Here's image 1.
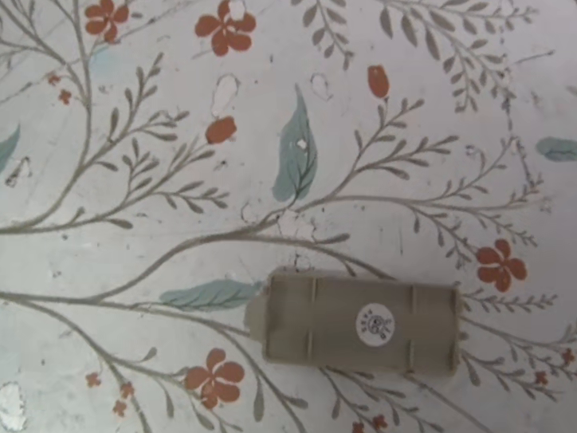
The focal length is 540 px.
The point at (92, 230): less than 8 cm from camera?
No.
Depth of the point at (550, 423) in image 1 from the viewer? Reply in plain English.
The distance from the camera to the point at (550, 423) in image 1 is 15.6 cm.
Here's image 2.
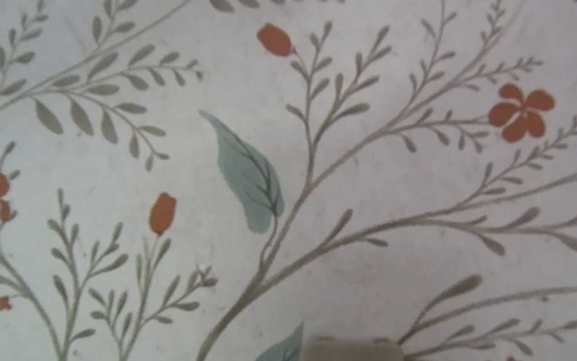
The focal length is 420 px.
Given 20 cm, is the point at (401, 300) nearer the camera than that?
Yes.
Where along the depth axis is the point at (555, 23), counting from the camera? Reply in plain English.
From the viewpoint of this photo, the point at (555, 23) is 9.8 cm away.
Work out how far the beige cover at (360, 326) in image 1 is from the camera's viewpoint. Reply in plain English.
The photo places the beige cover at (360, 326) in image 1 at a depth of 15.3 cm.
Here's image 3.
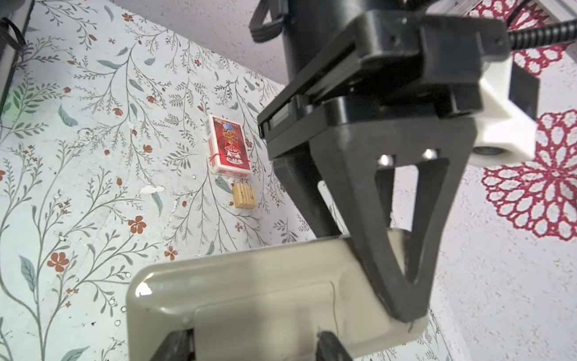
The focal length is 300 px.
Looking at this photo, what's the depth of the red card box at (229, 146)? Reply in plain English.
The red card box at (229, 146) sits 43.0 cm from the camera.
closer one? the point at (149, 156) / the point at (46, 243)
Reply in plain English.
The point at (149, 156) and the point at (46, 243) differ in depth, and the closer of them is the point at (46, 243).
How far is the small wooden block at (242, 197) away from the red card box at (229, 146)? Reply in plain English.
A straight line from the small wooden block at (242, 197) to the red card box at (229, 146) would be 7.5 cm long.
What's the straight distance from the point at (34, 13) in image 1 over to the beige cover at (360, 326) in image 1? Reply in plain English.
The direct distance between the point at (34, 13) in image 1 and the beige cover at (360, 326) in image 1 works out to 12.9 cm.
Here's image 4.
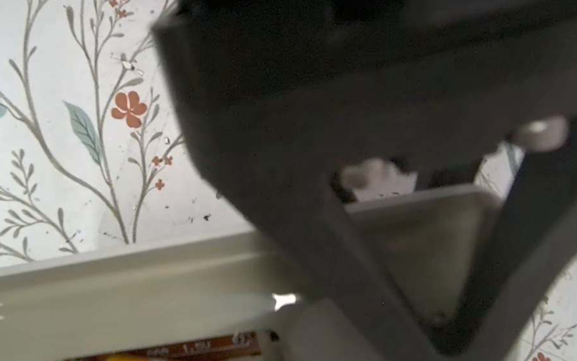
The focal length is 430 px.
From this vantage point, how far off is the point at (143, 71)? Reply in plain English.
Measured from the camera, the point at (143, 71) is 19.6 cm away.
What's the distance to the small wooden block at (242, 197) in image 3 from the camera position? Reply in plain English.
From the lens, the small wooden block at (242, 197) in image 3 is about 41.0 cm away.
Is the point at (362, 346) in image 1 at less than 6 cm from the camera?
No.
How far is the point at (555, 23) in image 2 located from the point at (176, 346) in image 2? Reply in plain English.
Straight-line distance, the point at (555, 23) in image 2 to the point at (176, 346) in image 2: 12.0 cm.
